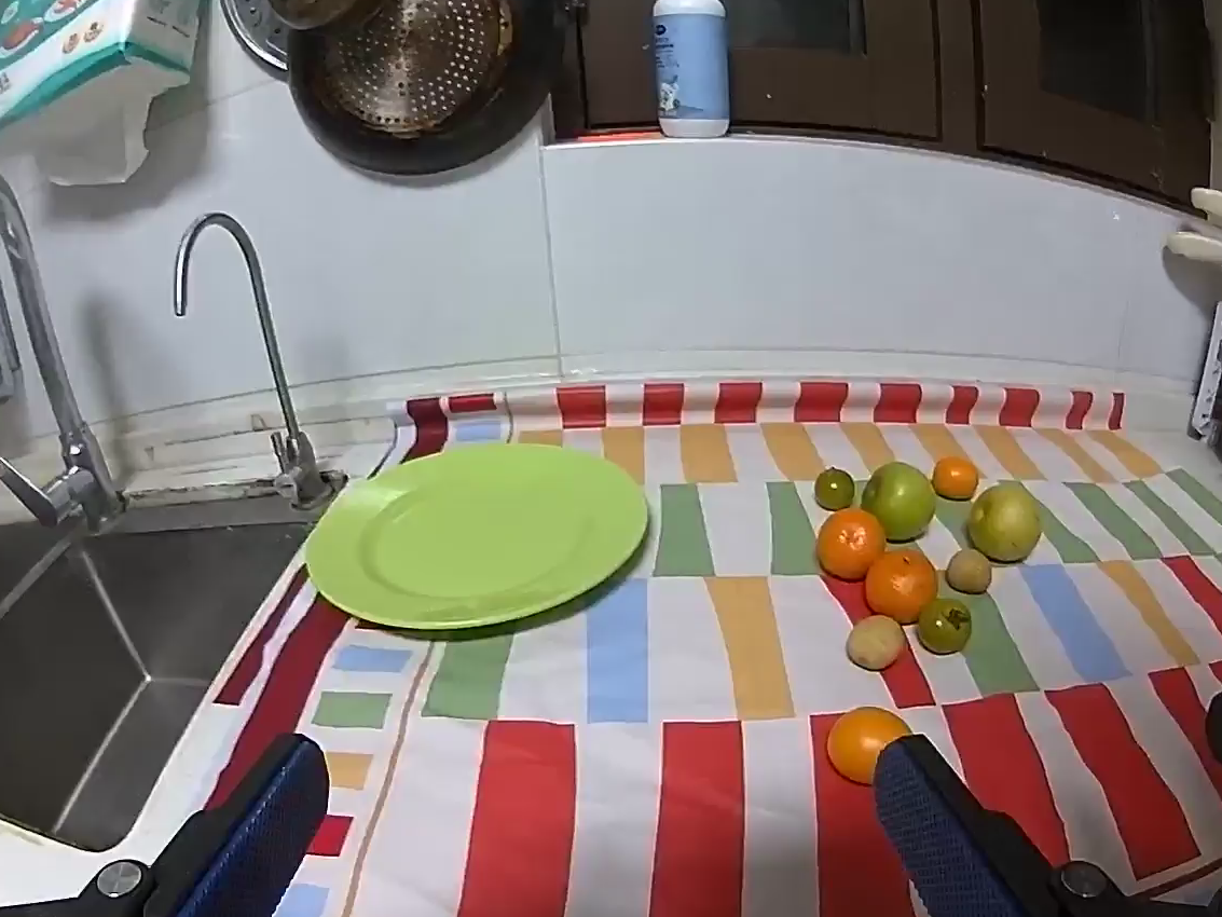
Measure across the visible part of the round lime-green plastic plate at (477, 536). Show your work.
Actual size ≈ 22.1 cm
Edges: (305, 569), (647, 501)
Apparent size = √((647 - 305)² + (569 - 501)²) = 349 px
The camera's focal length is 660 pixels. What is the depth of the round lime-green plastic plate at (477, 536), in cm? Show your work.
Distance = focal length · actual size / apparent size = 660 · 22.1 / 349 = 41.8 cm
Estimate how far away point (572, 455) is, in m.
0.49
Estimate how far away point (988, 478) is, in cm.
46.5
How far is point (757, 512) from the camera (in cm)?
44.0
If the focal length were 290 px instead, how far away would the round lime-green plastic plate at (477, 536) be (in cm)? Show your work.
Distance = focal length · actual size / apparent size = 290 · 22.1 / 349 = 18.4 cm
